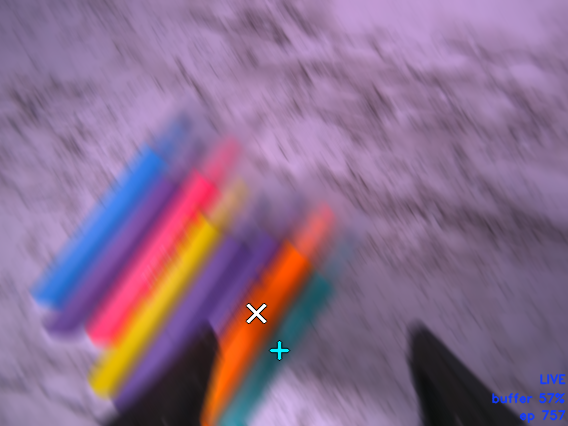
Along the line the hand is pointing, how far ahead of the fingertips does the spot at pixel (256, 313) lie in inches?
0.8 inches
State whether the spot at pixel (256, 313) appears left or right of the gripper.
left
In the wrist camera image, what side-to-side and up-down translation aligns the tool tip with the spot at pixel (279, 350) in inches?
left 0.7 inches, down 1.0 inches
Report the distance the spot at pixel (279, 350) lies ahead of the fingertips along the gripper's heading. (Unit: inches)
0.5 inches
